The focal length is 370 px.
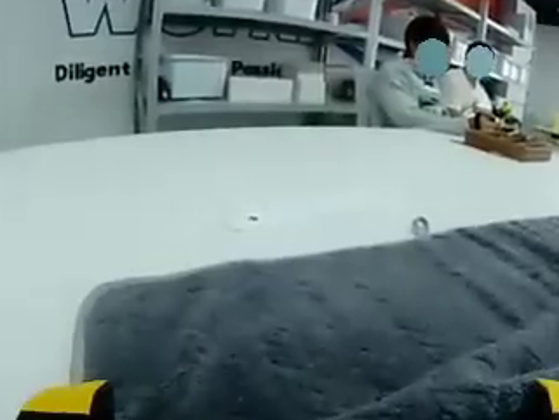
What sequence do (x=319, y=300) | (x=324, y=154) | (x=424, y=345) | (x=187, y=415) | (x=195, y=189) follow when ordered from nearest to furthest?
1. (x=187, y=415)
2. (x=424, y=345)
3. (x=319, y=300)
4. (x=195, y=189)
5. (x=324, y=154)

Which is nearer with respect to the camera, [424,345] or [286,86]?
[424,345]

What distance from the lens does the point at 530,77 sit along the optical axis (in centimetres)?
439.5

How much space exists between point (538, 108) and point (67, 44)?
597.0 cm

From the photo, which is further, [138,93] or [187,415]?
[138,93]

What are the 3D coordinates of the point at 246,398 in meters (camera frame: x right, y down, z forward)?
(-0.019, 0.099, 0.177)

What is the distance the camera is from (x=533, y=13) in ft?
13.357

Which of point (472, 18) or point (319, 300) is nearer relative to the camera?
point (319, 300)

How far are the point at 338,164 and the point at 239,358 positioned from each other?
0.527 meters

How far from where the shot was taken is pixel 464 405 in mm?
139

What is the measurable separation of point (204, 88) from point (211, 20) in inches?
24.13

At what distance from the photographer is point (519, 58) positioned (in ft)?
13.386

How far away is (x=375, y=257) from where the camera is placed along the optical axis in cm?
34.3

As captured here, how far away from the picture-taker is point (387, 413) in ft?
0.474

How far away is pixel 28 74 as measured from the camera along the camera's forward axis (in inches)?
73.40

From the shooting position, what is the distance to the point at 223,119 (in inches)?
102.38

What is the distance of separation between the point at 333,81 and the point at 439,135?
1716mm

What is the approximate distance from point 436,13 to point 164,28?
2758 mm

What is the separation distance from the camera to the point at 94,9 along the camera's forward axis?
6.429 feet

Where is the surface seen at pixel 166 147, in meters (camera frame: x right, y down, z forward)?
(-0.237, -0.131, 0.739)

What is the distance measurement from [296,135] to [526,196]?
58.1 centimetres

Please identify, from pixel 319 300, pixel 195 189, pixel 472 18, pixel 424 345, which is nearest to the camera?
pixel 424 345

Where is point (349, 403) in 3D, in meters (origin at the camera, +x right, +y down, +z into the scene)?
(0.036, 0.104, 0.177)
